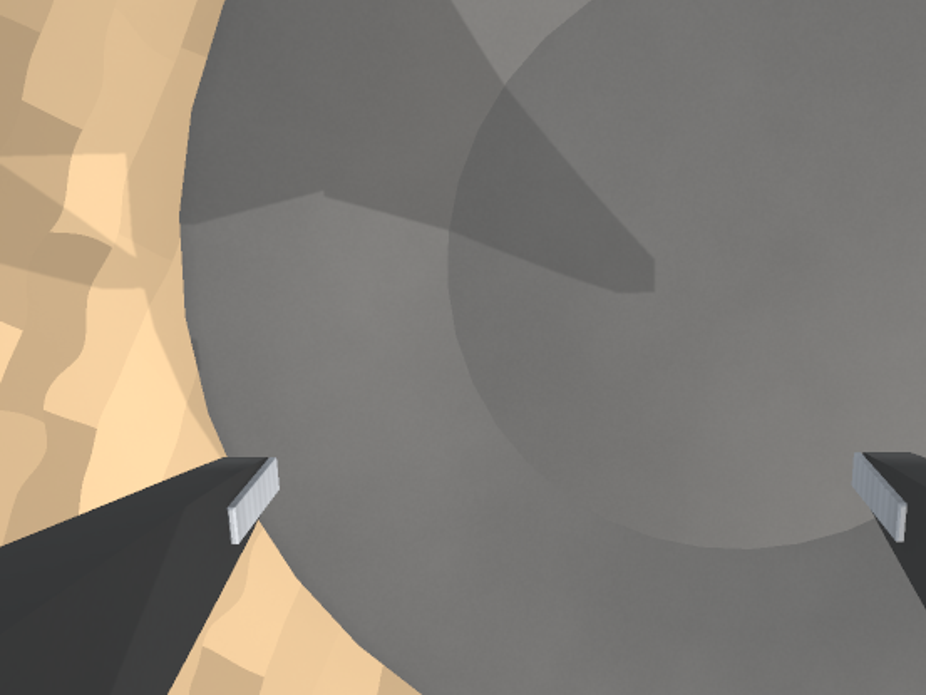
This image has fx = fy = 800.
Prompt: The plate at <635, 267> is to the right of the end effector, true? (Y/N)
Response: Y

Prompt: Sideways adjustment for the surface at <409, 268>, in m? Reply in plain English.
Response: For the fingers to line up with the surface at <409, 268>, the hand should shift 0.030 metres to the left.

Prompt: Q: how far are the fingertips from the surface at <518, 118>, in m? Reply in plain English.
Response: The surface at <518, 118> sits 0.069 metres from the gripper's fingertips.

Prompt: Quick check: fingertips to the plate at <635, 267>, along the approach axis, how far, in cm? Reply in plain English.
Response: To be level with the plate at <635, 267>, the gripper must still advance 4.3 centimetres.

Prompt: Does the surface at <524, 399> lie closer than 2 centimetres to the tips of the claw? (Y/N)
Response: N

